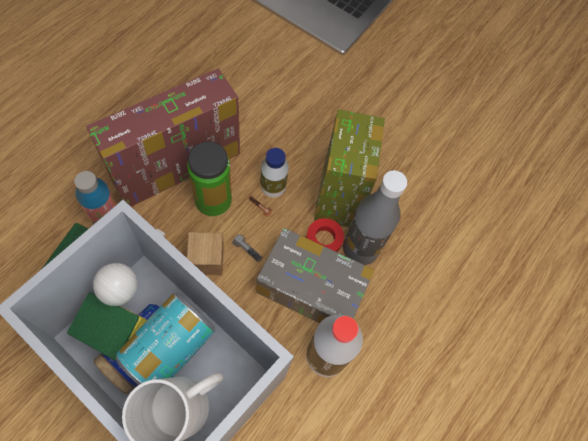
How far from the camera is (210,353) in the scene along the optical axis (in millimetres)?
821

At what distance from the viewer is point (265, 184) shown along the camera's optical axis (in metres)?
0.90

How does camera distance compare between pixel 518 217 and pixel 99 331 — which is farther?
pixel 518 217

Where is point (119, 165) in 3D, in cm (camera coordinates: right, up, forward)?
(-24.9, 7.8, 79.4)

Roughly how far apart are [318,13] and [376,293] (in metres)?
0.56

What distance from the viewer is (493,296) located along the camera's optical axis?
893 mm

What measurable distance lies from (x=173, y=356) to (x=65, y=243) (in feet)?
0.97

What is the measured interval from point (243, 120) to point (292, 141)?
96mm

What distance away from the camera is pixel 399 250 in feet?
3.00

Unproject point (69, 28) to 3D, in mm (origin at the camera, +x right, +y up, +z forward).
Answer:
(-426, 365, 1048)

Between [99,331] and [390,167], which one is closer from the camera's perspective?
[99,331]

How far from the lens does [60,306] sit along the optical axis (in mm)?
761

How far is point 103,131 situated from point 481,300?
626 mm

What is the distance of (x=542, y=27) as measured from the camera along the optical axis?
1.13 metres

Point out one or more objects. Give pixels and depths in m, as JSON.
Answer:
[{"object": "bottle", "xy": [274, 173], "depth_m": 0.866}, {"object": "block", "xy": [206, 252], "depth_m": 0.833}, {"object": "can", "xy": [164, 341], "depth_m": 0.673}, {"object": "mug", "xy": [167, 408], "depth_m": 0.669}]

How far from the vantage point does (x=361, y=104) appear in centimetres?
102.5

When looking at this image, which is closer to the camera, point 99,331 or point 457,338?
point 99,331

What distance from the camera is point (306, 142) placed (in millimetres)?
983
